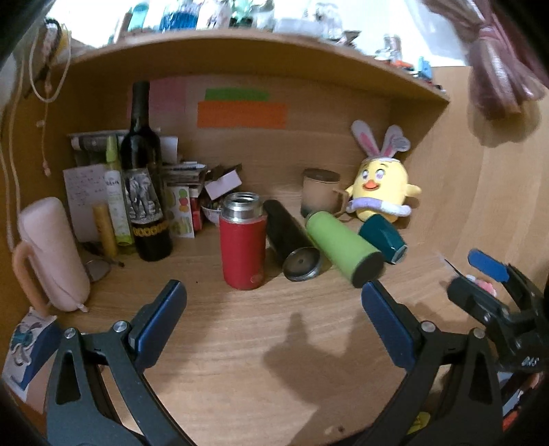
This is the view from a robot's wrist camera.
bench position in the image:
(261, 360)
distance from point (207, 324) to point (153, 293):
3.9 in.
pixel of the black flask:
(292, 240)
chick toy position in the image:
(381, 189)
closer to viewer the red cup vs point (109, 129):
The red cup.
